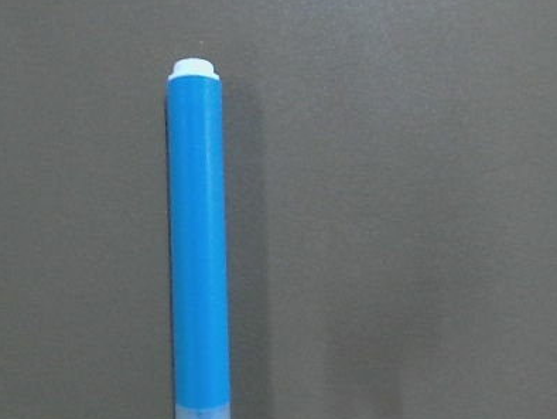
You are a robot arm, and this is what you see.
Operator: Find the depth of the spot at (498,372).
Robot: 19.8 cm.
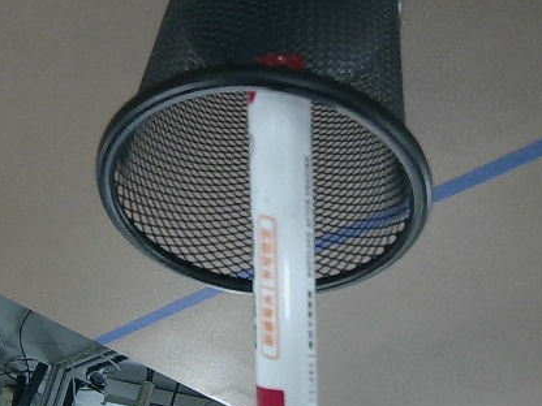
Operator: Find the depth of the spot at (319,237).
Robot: 21.7 cm.
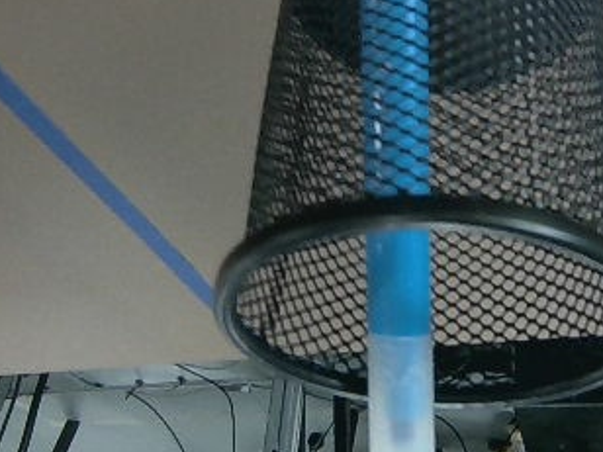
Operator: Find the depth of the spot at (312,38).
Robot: 19.9 cm.
